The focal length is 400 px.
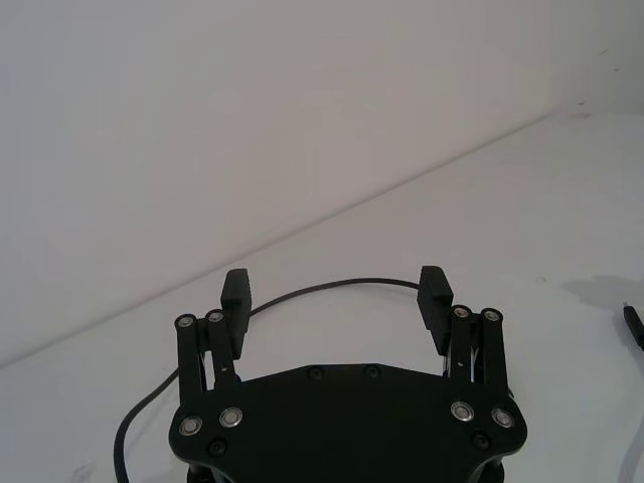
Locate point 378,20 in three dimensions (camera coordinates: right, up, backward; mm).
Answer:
(71, 274, -485)

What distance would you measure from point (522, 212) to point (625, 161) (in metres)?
0.189

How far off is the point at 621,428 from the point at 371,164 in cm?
40.7

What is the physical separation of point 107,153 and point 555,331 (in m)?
0.416

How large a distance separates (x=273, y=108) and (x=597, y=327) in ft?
1.221

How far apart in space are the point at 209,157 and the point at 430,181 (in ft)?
1.034

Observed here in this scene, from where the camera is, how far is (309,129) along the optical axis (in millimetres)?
483

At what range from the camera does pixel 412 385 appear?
0.107m

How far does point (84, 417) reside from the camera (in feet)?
1.073

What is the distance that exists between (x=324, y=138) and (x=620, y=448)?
407 millimetres

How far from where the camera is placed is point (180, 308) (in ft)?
1.468

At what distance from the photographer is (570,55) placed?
699 millimetres

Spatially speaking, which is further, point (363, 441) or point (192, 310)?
point (192, 310)

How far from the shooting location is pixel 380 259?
432 mm

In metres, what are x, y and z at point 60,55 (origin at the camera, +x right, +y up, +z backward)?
(-0.222, 0.160, -0.334)

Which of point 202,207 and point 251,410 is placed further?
point 202,207

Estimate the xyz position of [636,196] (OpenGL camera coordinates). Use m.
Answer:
(0.345, 0.051, -0.428)

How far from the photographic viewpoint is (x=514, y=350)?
0.933 feet

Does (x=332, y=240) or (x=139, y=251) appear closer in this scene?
(x=139, y=251)

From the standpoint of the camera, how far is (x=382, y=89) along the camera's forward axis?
1.717ft

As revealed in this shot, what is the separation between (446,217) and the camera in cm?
47.7

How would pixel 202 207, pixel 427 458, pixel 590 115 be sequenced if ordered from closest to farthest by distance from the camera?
pixel 427 458 → pixel 202 207 → pixel 590 115

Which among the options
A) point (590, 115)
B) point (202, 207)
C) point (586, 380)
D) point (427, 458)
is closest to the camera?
point (427, 458)
